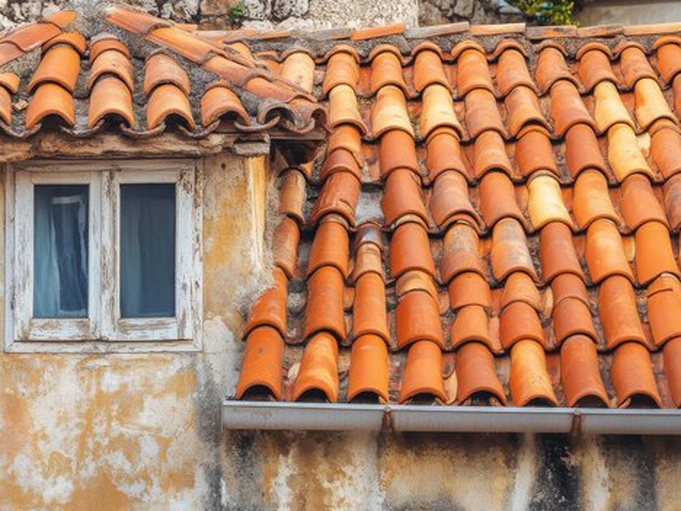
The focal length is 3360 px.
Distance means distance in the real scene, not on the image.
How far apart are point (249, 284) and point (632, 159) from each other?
7.46 feet

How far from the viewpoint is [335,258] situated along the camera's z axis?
46.4 ft

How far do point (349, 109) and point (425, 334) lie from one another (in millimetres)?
2735

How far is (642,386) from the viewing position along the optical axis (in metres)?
12.8

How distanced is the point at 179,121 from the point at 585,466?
2.11m

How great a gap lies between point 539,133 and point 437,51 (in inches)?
63.1

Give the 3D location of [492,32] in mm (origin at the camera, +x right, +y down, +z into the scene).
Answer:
(783, -1147, 17318)

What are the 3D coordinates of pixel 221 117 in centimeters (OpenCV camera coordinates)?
(-47, -55, 1340)

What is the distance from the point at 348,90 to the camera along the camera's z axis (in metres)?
16.3

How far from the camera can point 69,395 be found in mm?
13658

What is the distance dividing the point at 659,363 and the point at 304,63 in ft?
13.2

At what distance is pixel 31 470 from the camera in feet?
44.8

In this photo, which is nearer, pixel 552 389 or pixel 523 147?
pixel 552 389

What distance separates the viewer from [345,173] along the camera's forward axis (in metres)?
15.1

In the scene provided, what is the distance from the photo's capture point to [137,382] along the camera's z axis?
44.8 feet

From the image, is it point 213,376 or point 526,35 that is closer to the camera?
point 213,376

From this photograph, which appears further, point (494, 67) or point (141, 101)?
point (494, 67)

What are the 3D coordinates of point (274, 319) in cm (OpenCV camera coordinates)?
(-27, 26, 1354)

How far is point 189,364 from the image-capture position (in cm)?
1369

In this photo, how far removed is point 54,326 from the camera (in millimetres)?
13718

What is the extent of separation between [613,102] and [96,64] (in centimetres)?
307
